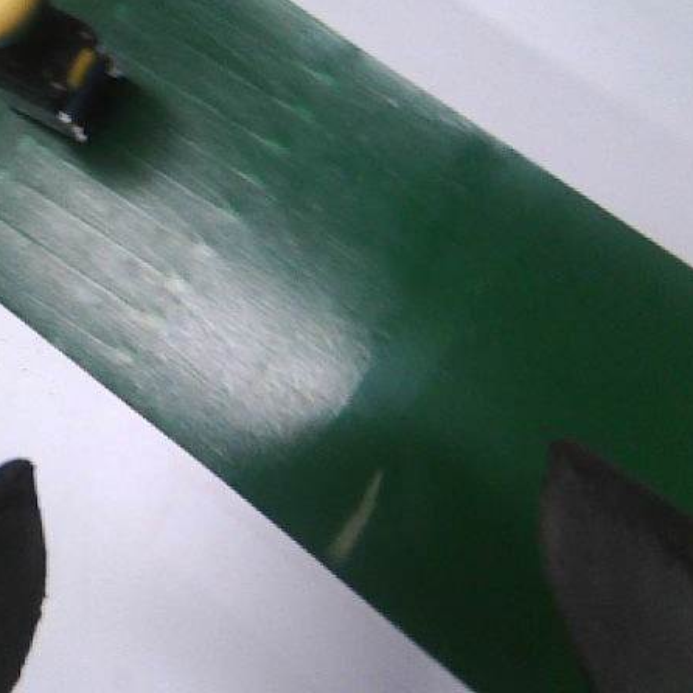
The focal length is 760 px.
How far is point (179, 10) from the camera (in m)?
0.277
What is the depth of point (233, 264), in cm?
25.8
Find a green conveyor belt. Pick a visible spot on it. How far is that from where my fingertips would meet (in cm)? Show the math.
Where the fingertips would meet: at (305, 512), depth ≈ 11.7 cm
Green conveyor belt: at (337, 289), depth ≈ 25.5 cm
Forward = object depth - fingertip depth = 25.5 - 11.7 = 13.8 cm
Right of the fingertips ≈ 1.4 cm
Down from the fingertips ≈ -3.6 cm
Distance = √(forward² + right² + down²) = √(13.8² + 1.4² + (-3.6)²) = 14.3 cm
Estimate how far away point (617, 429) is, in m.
0.243
